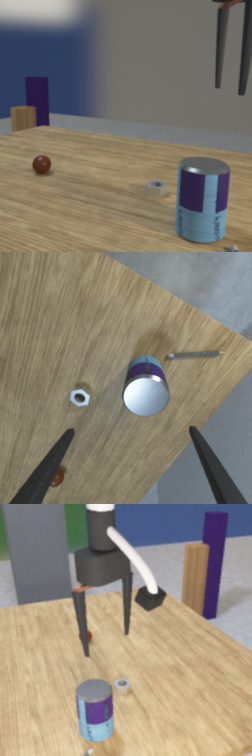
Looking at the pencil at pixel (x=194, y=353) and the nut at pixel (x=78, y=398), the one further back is the nut.
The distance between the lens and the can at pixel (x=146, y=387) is 0.236 meters.
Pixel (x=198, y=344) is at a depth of 0.310 meters.
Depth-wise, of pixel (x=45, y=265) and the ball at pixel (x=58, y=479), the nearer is pixel (x=45, y=265).
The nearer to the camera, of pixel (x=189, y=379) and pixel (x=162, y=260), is pixel (x=189, y=379).
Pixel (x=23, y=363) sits 0.363 meters from the camera.
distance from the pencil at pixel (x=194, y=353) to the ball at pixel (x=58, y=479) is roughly 0.474 meters
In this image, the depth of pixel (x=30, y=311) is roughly 0.319 meters.
